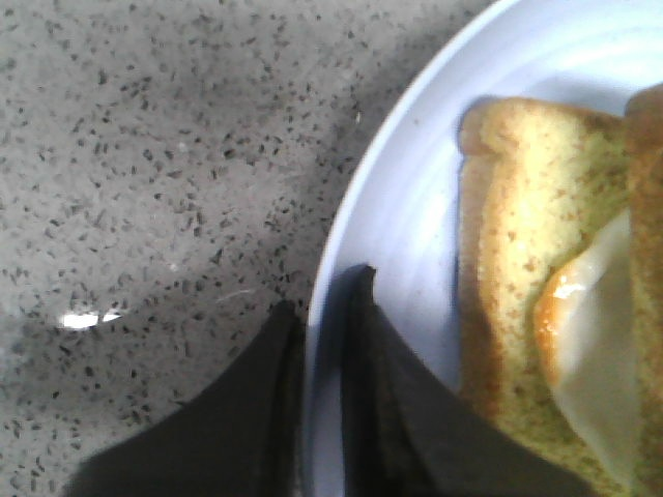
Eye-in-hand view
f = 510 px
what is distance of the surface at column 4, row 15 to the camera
12.5 centimeters
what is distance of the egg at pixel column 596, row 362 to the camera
11.5 centimeters
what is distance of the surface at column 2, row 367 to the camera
12.5 centimeters
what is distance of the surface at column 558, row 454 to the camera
12.1 centimeters
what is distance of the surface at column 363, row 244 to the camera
12.6 centimeters
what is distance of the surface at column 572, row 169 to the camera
12.0 centimeters
